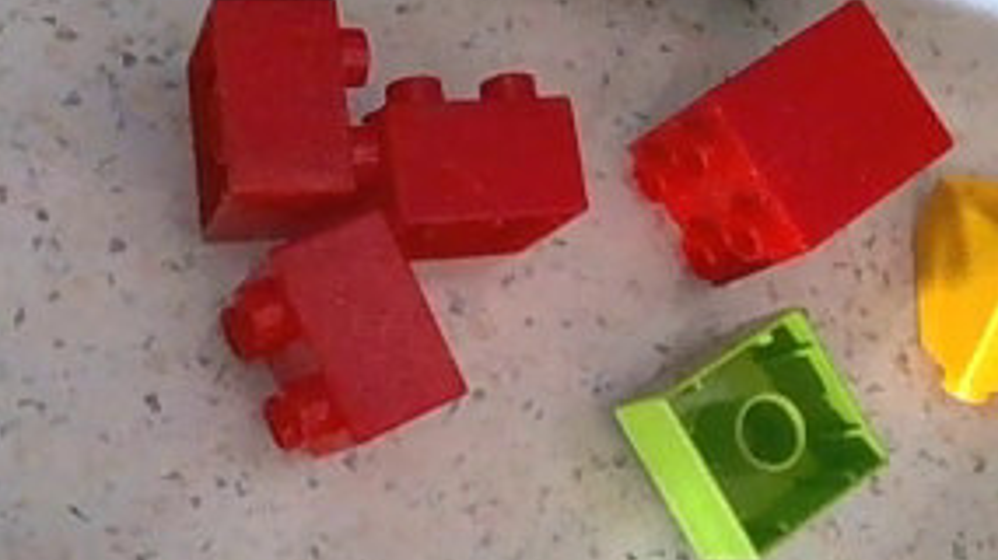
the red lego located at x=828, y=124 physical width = 31 millimetres
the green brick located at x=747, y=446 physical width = 36 millimetres
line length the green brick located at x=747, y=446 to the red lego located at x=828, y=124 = 56 millimetres
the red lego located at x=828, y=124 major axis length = 48 millimetres
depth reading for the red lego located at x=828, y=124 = 231 millimetres
